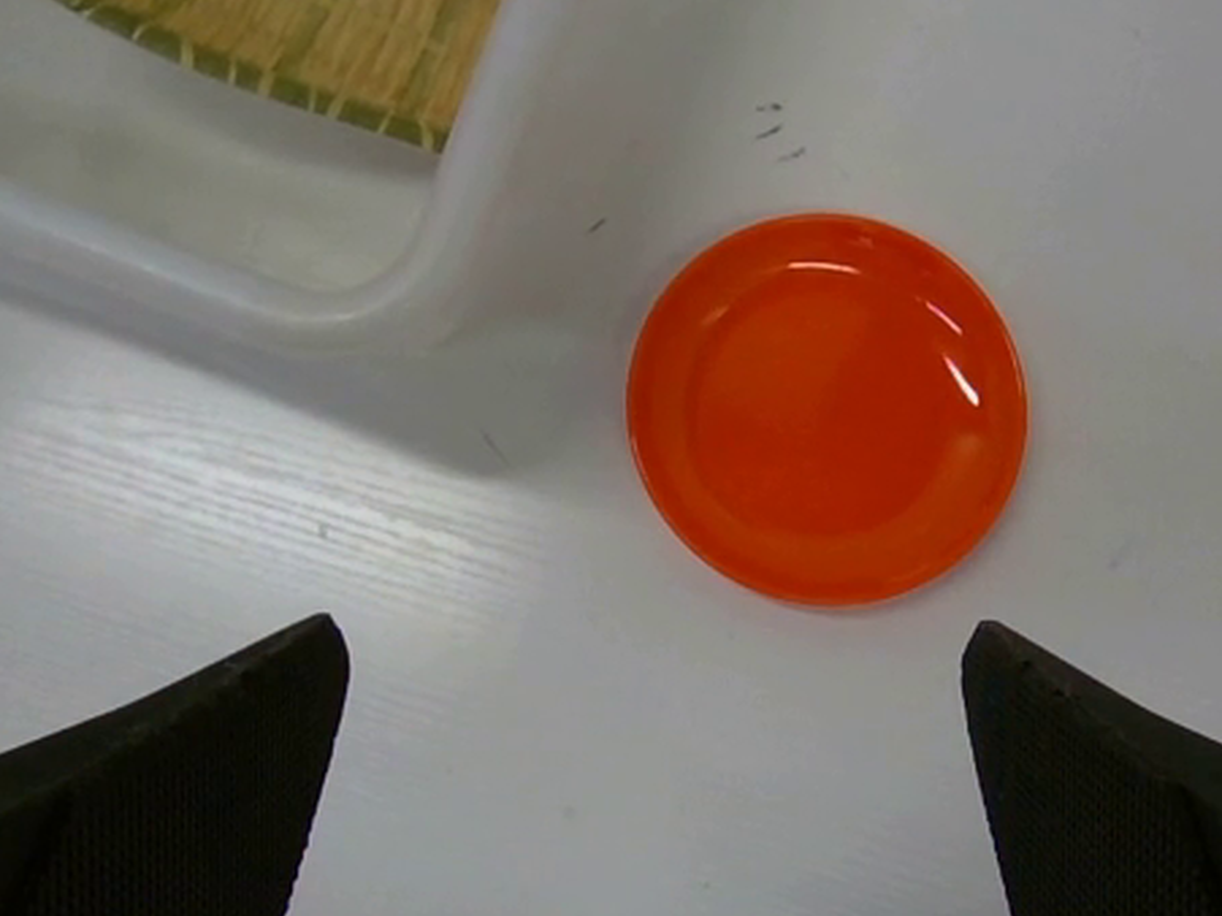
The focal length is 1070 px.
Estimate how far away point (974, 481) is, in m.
0.403
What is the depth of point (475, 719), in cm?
39.2
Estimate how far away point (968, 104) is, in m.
0.436
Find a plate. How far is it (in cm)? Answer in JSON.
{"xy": [827, 402], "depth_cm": 40.9}
